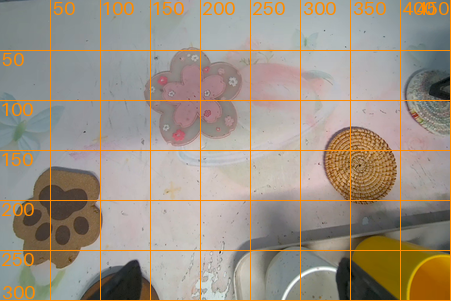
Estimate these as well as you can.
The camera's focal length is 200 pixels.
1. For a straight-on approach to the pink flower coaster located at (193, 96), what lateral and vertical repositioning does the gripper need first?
Left by 7.4 centimetres, then up by 1.0 centimetres
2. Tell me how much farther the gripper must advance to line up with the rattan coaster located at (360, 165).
Approx. 19.6 centimetres
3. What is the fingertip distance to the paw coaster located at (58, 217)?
Approx. 31.8 centimetres
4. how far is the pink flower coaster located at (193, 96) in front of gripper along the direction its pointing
Approx. 25.5 centimetres
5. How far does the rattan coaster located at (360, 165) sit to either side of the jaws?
Right by 18.4 centimetres
